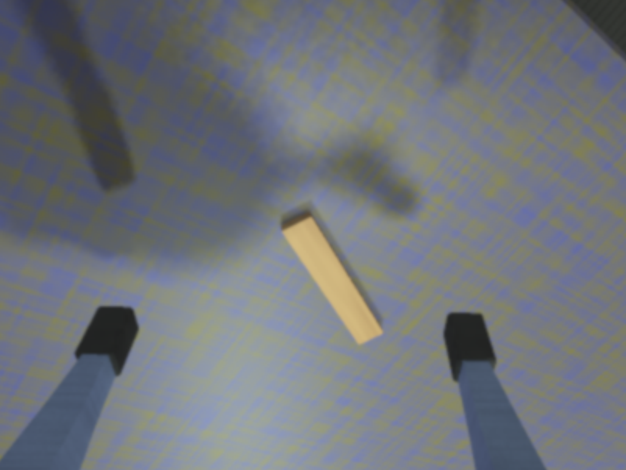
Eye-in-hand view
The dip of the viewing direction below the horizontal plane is 53°.
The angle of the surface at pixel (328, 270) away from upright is 90°.
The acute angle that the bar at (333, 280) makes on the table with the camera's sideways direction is 64°.
